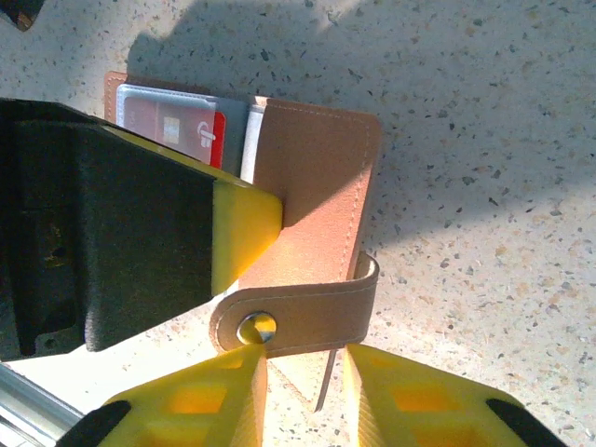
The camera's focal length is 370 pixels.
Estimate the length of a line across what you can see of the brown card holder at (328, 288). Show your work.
True size ~ 7.8 cm
Edges: (284, 355), (327, 108)
Size in the image = sqrt((327 - 284)**2 + (355 - 108)**2) = 251 px
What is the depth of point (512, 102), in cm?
12.7
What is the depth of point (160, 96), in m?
0.161
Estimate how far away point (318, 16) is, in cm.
14.3
